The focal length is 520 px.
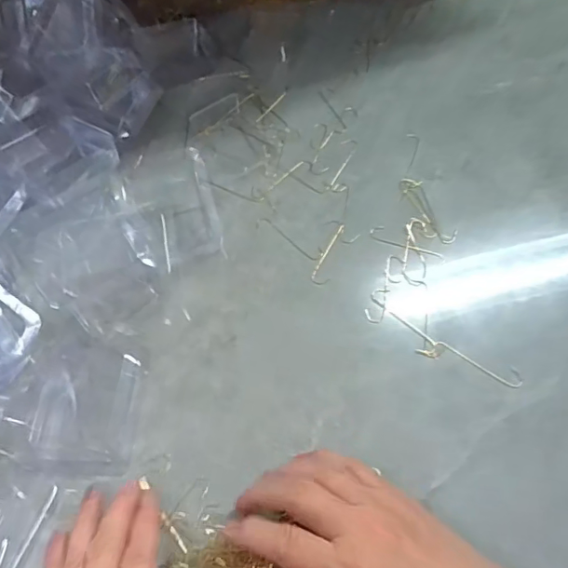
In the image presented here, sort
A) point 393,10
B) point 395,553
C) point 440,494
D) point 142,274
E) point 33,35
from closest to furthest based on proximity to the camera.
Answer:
1. point 395,553
2. point 440,494
3. point 142,274
4. point 33,35
5. point 393,10

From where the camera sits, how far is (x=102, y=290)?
16.01 inches

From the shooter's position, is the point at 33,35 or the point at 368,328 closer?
the point at 368,328

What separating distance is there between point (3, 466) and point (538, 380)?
36.7 cm

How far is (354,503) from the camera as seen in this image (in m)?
0.286

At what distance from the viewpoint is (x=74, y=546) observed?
302mm

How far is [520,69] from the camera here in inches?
21.06

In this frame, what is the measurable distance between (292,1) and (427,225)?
34.2 cm

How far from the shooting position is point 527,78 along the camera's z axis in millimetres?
529

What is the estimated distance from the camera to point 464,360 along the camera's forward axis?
0.369 meters

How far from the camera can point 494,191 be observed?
0.446 m

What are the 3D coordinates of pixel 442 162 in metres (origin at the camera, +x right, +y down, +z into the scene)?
(0.142, -0.109, 0.466)

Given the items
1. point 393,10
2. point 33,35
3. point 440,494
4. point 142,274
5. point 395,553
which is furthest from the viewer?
point 393,10

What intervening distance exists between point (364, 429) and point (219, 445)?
97mm

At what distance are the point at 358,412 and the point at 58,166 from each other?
12.05 inches

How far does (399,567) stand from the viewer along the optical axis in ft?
0.853

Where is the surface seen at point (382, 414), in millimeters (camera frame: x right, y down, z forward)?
(66, 88, 351)

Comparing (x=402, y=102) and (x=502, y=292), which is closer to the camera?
(x=502, y=292)

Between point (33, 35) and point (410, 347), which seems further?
point (33, 35)

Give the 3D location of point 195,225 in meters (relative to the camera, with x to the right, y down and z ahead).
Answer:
(-0.074, -0.049, 0.435)

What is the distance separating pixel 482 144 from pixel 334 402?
0.280m

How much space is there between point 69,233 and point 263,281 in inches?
6.28

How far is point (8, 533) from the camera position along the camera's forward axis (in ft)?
1.064
